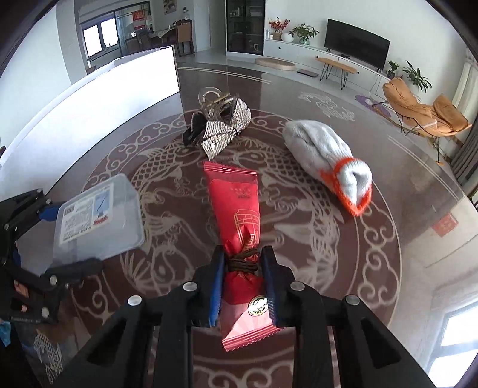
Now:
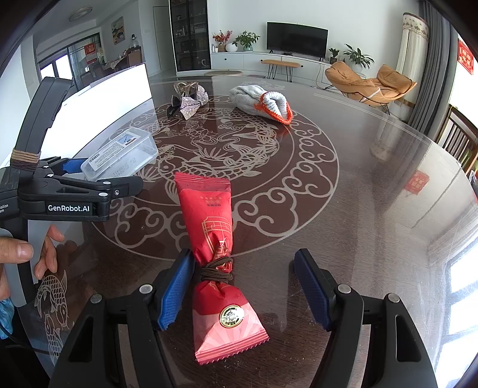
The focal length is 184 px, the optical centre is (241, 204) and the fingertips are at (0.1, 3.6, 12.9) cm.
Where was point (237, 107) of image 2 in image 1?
[292, 154]
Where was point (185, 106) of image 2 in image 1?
[210, 136]
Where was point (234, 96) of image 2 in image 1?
[292, 138]
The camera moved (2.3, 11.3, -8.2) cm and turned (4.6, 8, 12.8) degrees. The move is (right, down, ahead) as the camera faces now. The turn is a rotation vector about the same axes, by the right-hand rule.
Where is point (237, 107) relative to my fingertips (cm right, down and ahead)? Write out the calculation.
In image 1: (292, 154)
Lens distortion: too large to triangulate
Estimated depth ≈ 26.4 cm
Right of the camera ≈ -0.6 cm
Down from the camera ≈ -15.5 cm
From the fingertips = (right, down, depth) - fingertips = (-0.6, -15.5, 26.4) - (0.1, 3.6, 12.9) = (-0.7, -19.1, 13.5) cm
If I closed now, would that point be between the fingertips? no
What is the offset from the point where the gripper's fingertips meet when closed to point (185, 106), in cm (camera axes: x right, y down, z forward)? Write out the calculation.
In image 1: (210, 136)
Lens distortion: too large to triangulate
Estimated depth ≈ 24.7 cm
Right of the camera ≈ -8.8 cm
Down from the camera ≈ -15.2 cm
From the fingertips = (right, down, depth) - fingertips = (-8.8, -15.2, 24.7) - (0.1, 3.6, 12.9) = (-8.9, -18.8, 11.8) cm
If I closed now, would that point be between the fingertips? no
